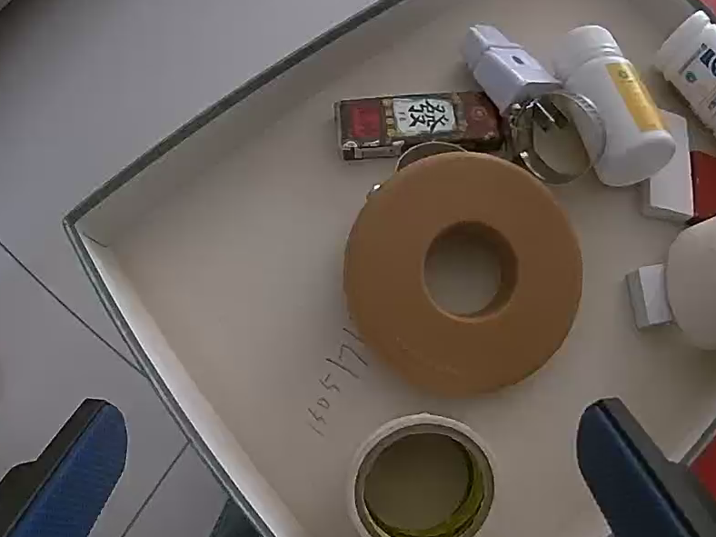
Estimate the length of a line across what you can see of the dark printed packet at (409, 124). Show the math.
Actual size ≈ 6.5 cm
Opposite edges: (336, 131), (499, 117)
Apparent size = √((499 − 336)² + (131 − 117)²) = 164 px
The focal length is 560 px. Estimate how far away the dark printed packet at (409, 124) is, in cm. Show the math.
Distance = focal length × actual size ÷ apparent size = 560 × 6.5 ÷ 164 = 22.2 cm
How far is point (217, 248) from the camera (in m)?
0.212
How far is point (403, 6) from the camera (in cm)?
21.3
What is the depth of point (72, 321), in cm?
63.7
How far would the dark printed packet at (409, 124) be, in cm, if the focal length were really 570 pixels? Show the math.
Distance = focal length × actual size ÷ apparent size = 570 × 6.5 ÷ 164 = 22.6 cm
